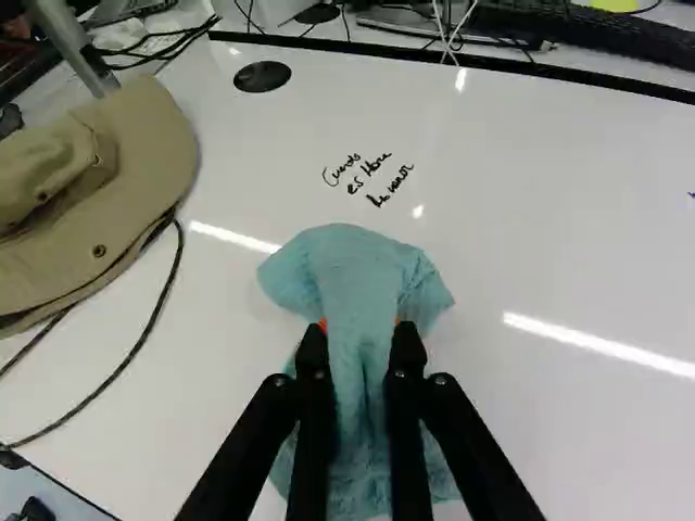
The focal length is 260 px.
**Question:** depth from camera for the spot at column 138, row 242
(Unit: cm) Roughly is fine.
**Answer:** 24 cm

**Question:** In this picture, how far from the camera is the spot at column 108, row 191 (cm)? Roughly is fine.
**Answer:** 25 cm

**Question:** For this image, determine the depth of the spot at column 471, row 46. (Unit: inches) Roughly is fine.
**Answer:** 16 in

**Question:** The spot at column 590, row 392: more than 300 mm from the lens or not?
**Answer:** Nope

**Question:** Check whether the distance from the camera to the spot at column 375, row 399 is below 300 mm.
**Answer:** Yep

